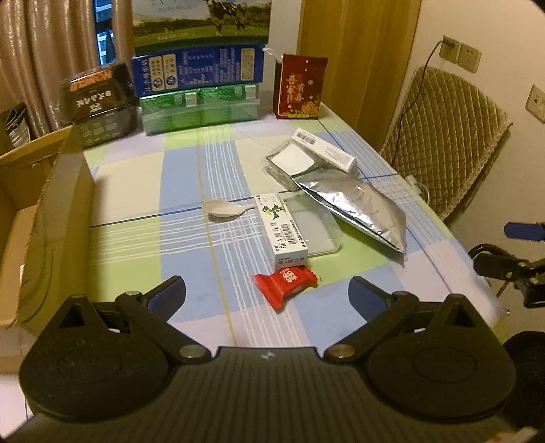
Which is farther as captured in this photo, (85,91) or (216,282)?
(85,91)

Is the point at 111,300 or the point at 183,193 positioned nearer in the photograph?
the point at 111,300

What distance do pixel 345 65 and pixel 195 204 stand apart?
28.31 inches

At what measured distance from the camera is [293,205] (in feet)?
1.276

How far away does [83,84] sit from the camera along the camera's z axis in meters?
0.367

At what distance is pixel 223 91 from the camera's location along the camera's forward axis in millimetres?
495

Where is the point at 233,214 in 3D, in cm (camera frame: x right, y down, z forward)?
(-5.0, -0.3, 36.8)

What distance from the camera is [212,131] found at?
535mm

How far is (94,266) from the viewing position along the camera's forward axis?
28.7 cm

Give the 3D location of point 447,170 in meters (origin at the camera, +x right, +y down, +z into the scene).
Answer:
(0.610, -0.157, 0.697)

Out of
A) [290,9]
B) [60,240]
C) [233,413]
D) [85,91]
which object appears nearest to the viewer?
[233,413]

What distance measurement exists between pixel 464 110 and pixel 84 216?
1010mm

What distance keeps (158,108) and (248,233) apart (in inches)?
13.69

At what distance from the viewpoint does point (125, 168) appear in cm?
43.3

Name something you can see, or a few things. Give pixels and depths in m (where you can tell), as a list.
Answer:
- silver foil pouch [358, 207]: 0.322 m
- black pack [97, 102]: 0.407 m
- flat sachet [292, 163]: 0.412 m
- white ointment box [283, 231]: 0.300 m
- clear plastic tray [314, 229]
- red snack packet [285, 285]: 0.269 m

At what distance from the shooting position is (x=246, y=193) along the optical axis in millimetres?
404

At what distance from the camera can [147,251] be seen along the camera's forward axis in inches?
12.41

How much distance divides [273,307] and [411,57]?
1.055 metres
